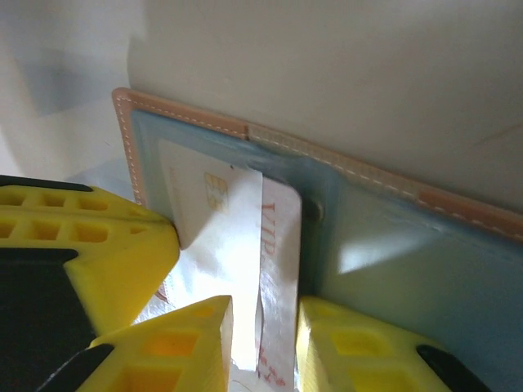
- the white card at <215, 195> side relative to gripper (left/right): Left
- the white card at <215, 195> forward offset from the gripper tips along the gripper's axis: 1.7 centimeters
